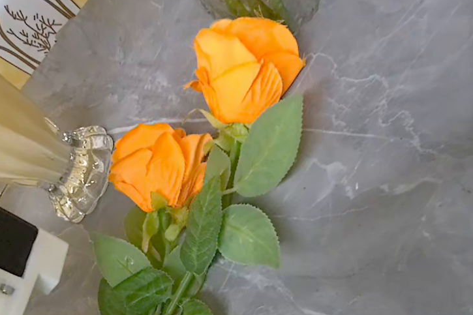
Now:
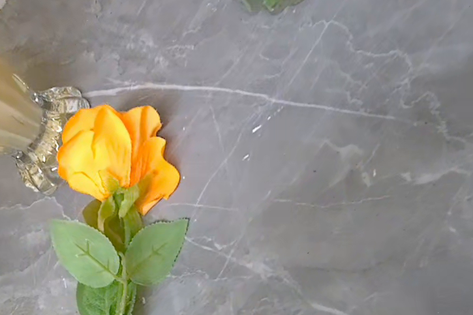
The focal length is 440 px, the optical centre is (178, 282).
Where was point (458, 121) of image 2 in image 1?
[430, 135]
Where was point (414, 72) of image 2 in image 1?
[390, 93]
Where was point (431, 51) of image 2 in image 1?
[405, 74]
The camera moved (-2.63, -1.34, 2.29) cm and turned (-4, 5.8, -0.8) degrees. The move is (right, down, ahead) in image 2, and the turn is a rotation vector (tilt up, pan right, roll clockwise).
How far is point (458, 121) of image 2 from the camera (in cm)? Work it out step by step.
Match in image 1: (430, 135)
Lens distortion: small, but non-square pixels can throw off triangulation
Estimated depth ≈ 21.1 cm
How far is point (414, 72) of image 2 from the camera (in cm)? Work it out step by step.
Match in image 1: (390, 93)
Lens distortion: small, but non-square pixels can throw off triangulation
Estimated depth ≈ 22.7 cm
